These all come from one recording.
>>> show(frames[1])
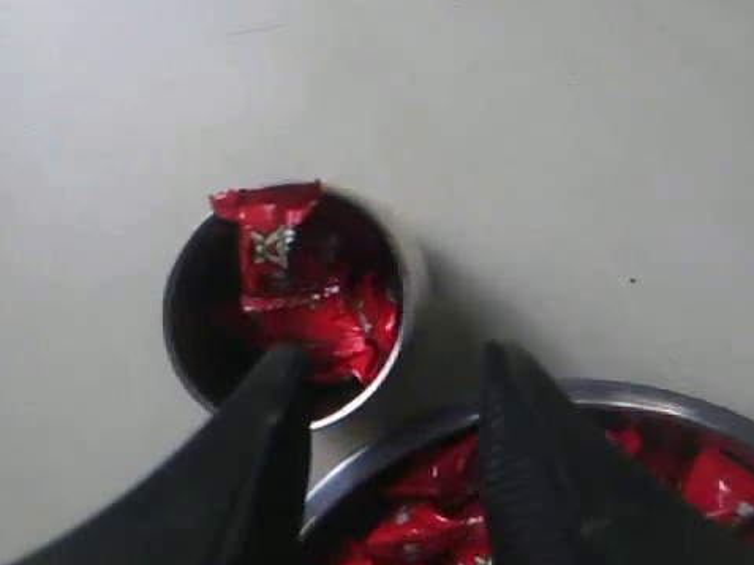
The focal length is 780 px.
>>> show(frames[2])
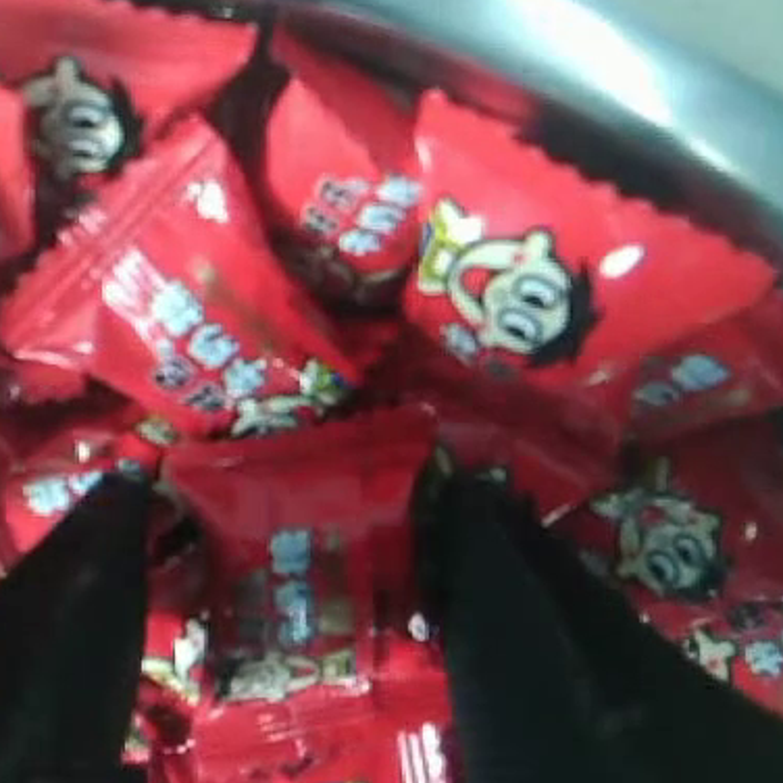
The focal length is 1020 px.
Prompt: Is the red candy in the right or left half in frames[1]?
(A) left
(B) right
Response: B

